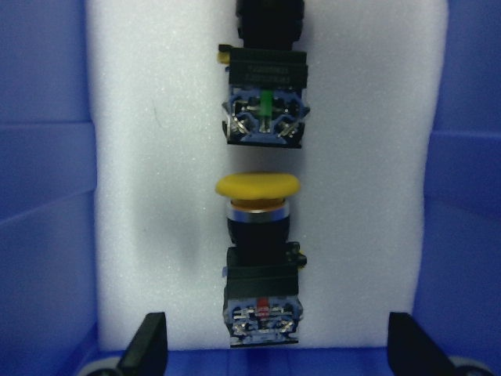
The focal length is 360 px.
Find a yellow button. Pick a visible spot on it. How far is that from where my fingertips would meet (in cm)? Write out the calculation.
Where the fingertips would meet: at (280, 319), depth ≈ 16.0 cm
Yellow button: at (246, 186), depth ≈ 16.7 cm
Forward = object depth - fingertip depth = 16.7 - 16.0 = 0.7 cm
Right of the fingertips ≈ -1.5 cm
Down from the fingertips ≈ -5.9 cm
Straight-line distance = √(forward² + right² + down²) = √(0.7² + (-1.5)² + (-5.9)²) = 6.1 cm
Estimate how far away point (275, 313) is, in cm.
17.0
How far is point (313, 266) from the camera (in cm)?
21.2
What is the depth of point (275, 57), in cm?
16.2
